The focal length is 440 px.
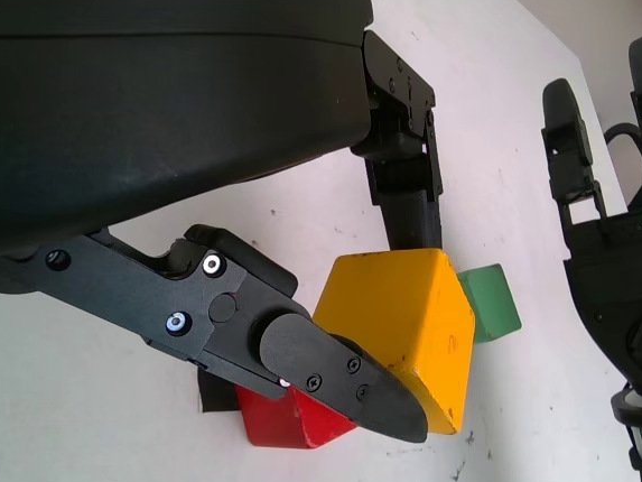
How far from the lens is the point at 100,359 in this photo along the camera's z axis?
183 millimetres

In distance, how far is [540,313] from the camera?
17.52 inches

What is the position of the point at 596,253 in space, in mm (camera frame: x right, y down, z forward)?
(151, 7, 236)

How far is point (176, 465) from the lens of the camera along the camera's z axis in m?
0.186

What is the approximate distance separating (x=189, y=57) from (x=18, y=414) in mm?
164

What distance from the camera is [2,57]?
1.79 inches

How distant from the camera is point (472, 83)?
51.7 cm

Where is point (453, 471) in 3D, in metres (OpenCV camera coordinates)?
(0.086, 0.150, 0.285)

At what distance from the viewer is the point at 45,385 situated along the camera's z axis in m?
0.169

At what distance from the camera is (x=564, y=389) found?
1.384 ft

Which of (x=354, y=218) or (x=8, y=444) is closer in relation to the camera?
(x=8, y=444)

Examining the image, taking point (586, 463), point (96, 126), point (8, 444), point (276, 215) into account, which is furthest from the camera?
point (586, 463)

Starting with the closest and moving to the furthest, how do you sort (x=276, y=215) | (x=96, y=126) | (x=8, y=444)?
1. (x=96, y=126)
2. (x=8, y=444)
3. (x=276, y=215)

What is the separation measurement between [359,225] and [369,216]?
0.57 inches

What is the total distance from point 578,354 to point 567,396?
0.224 ft

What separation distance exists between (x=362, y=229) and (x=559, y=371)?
0.904 ft

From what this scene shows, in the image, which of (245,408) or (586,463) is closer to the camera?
(245,408)

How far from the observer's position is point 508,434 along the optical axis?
33.8 centimetres

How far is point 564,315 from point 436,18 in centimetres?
37.0

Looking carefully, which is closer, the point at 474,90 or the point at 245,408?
the point at 245,408

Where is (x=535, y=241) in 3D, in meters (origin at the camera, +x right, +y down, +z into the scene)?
(0.244, 0.001, 0.494)

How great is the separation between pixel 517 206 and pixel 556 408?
0.214 metres

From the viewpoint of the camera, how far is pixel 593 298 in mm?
235
